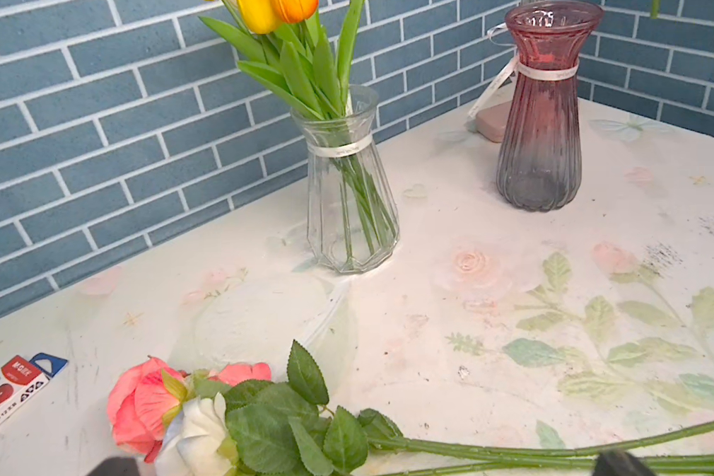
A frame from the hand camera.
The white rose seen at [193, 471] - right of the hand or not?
no
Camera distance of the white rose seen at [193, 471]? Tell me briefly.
Roughly 31.0 cm from the viewpoint.
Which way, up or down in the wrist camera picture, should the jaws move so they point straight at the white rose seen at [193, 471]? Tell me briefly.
Camera frame says down.
